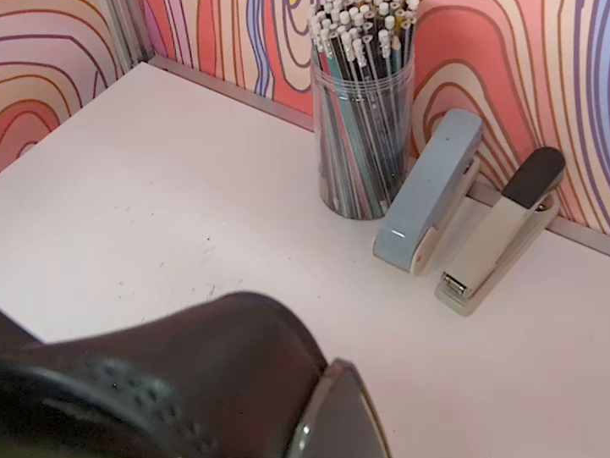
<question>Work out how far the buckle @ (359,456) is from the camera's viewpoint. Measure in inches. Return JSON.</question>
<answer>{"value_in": 4.9}</answer>
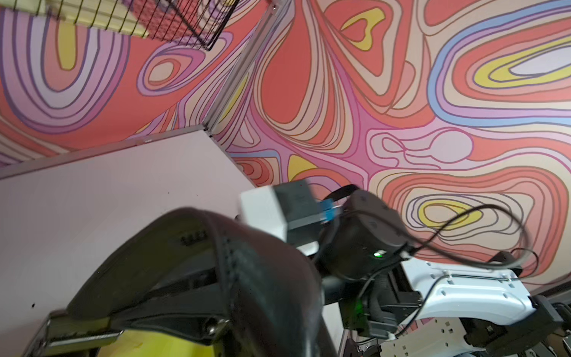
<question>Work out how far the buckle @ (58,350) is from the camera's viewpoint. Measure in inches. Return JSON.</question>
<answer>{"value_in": 6.2}</answer>
